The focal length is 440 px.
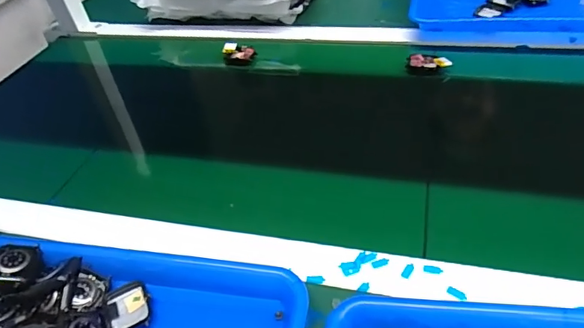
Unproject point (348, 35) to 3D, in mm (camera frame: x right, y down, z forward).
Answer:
(91, -206, 702)

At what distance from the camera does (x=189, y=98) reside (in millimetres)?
2172

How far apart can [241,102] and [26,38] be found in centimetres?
108.3

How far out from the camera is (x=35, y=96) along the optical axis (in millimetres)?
785

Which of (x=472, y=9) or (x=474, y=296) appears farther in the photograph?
(x=472, y=9)

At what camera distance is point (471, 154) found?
1098 mm

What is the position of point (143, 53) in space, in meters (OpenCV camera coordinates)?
(-0.311, -0.233, 0.924)

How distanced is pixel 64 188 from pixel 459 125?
2.980 ft

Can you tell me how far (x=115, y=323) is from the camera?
370mm

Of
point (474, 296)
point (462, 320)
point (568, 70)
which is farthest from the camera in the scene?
point (568, 70)

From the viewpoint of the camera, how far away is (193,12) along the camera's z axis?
2.512 feet

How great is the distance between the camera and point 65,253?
1.359 feet

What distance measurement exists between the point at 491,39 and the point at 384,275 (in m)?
0.434

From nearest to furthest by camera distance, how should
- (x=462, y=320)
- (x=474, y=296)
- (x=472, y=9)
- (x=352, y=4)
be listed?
1. (x=462, y=320)
2. (x=474, y=296)
3. (x=472, y=9)
4. (x=352, y=4)

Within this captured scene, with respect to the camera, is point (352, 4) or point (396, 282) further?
point (352, 4)

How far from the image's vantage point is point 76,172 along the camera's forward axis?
0.908 m

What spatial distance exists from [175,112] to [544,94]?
1632 millimetres

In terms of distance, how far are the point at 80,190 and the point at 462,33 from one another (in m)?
0.787

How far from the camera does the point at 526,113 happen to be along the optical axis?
39.64 inches

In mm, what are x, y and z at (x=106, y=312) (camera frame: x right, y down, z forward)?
(-155, 124, 375)

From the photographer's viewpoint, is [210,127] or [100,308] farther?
[210,127]

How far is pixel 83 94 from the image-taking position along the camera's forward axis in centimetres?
86.9

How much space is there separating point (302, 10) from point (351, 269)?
0.516 metres
